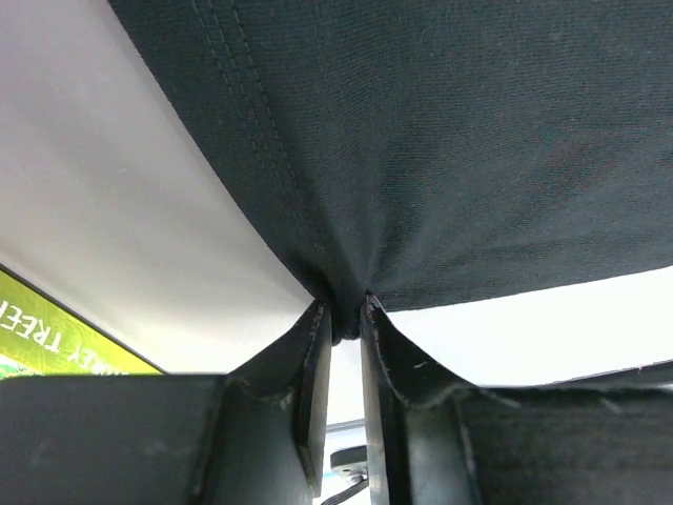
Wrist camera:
Question: For this image, determine the depth of the surface at (584,336). I need it in cm.
Answer: About 19.1 cm.

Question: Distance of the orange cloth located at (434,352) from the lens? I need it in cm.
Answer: The camera can't see the orange cloth from here.

Question: Point to the black cloth.
Answer: (442,138)

Question: How far from the camera would you say the surface at (6,370) is? I need it in cm.
Answer: About 11.5 cm.

